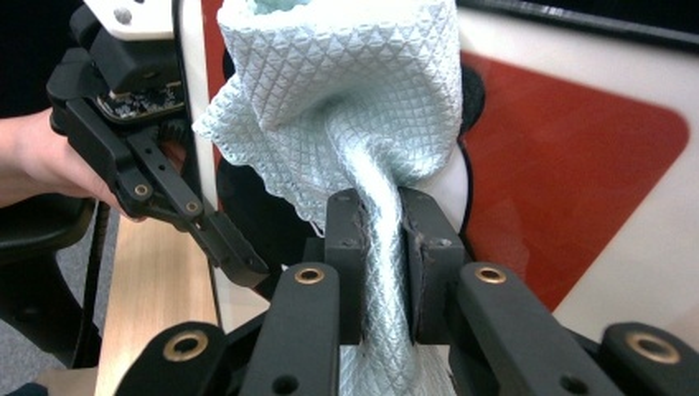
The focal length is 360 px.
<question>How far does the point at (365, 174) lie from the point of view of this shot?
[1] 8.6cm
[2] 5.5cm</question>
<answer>1</answer>
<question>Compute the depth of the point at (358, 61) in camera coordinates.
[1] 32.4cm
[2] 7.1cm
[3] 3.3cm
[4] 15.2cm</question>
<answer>2</answer>
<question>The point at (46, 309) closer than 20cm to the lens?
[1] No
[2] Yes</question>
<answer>1</answer>
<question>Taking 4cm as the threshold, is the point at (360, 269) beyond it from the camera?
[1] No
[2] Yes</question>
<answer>2</answer>
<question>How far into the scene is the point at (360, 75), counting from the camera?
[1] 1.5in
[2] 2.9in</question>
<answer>2</answer>
